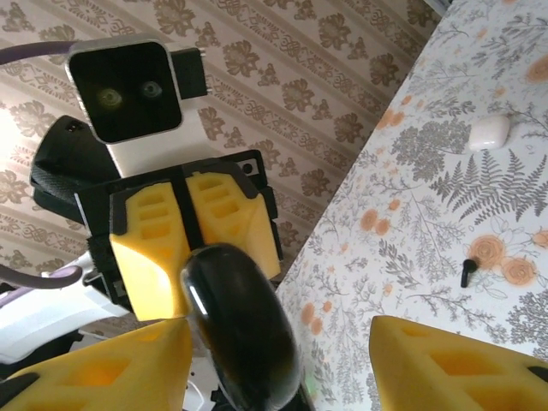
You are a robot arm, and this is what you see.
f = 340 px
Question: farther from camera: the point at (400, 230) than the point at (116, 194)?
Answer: yes

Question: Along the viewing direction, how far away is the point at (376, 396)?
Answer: 41.1 cm

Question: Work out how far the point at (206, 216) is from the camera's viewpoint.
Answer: 12.6 cm

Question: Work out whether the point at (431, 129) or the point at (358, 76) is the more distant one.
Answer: the point at (358, 76)

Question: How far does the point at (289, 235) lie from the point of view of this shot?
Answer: 79.4 cm

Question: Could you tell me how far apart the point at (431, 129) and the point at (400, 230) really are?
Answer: 17.3 cm

